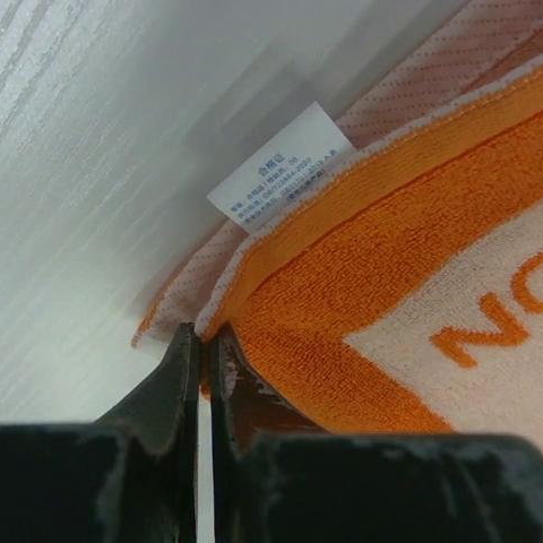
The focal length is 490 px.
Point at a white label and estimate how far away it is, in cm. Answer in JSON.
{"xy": [281, 169], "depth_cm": 12.9}
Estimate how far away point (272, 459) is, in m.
0.033
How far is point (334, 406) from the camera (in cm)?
16.8
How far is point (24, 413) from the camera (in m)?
0.178
